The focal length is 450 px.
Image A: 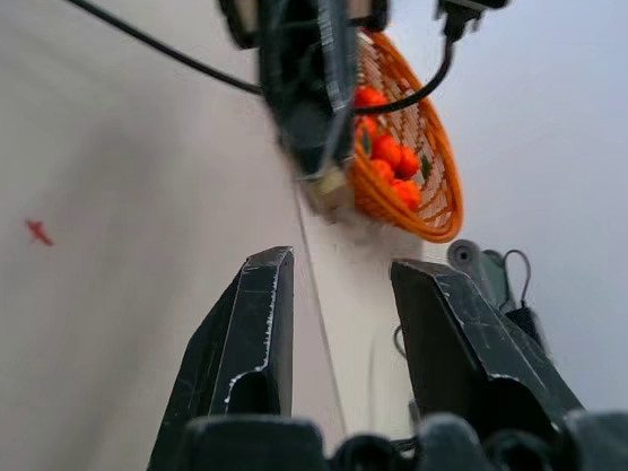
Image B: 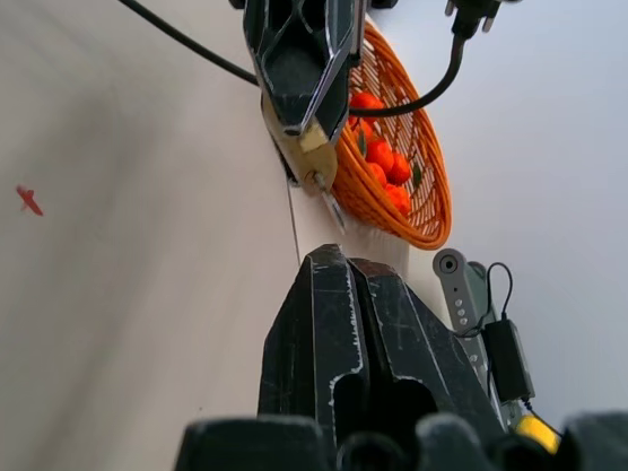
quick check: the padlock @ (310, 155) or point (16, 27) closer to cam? the padlock @ (310, 155)
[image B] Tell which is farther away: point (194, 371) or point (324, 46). point (194, 371)
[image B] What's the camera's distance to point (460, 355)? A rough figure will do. 7 cm
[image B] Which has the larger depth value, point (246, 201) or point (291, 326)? point (246, 201)
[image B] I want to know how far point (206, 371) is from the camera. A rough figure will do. 27 cm
